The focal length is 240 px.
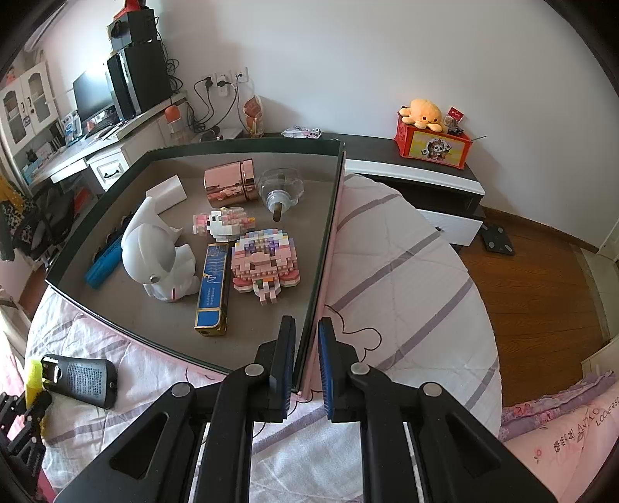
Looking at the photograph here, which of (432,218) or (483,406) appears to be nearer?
(483,406)

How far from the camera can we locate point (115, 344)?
0.156 m

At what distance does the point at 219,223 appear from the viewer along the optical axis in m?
0.182

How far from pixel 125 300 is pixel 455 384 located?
288 millimetres

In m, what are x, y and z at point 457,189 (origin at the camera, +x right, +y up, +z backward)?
(0.617, 0.304, -0.782)

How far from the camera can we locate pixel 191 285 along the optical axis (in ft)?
0.573

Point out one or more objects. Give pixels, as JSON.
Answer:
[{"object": "pink box", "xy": [329, 247]}]

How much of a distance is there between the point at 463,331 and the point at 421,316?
3.9 centimetres

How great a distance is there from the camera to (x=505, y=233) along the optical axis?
3.688 feet

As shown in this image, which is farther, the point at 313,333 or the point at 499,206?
the point at 499,206

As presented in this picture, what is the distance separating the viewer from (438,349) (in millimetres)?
145

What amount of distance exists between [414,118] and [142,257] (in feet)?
3.406

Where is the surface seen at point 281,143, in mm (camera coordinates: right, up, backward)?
(-26, 135, -241)

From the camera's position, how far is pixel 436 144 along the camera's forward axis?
2.650 ft

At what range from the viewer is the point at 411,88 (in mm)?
792

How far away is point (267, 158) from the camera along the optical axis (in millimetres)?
252

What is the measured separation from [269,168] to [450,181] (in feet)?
2.856

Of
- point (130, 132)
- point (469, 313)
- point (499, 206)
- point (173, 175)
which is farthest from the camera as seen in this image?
point (499, 206)
